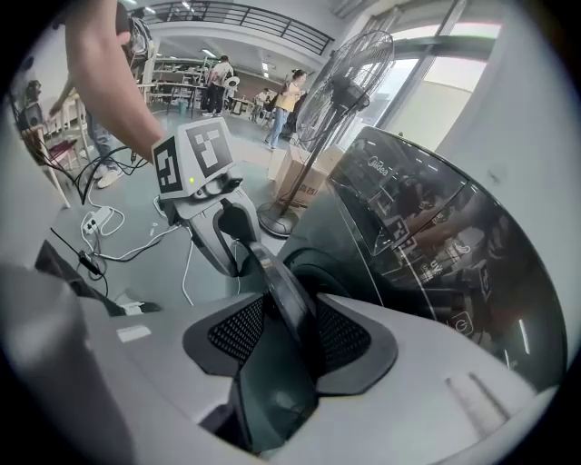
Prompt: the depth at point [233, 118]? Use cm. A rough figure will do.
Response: The camera is 351 cm from point [233, 118].

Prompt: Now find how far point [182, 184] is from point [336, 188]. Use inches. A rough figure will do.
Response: Roughly 9 in in a straight line.

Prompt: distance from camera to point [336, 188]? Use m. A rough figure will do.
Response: Its depth is about 0.24 m.

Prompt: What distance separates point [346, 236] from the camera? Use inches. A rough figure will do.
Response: Somewhere near 8 in.

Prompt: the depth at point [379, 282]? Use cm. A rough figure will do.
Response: Roughly 13 cm.

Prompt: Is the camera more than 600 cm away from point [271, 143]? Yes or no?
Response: no

